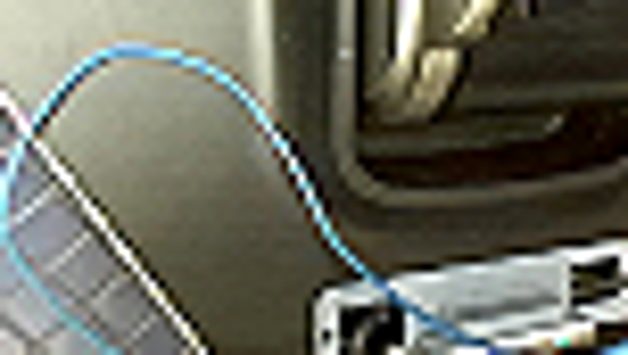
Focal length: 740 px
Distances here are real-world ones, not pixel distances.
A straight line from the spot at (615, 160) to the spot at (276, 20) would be 22.5 centimetres long.
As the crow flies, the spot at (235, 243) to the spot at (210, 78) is 8.7 centimetres.
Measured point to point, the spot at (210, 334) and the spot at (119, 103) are 12.8 centimetres apart.
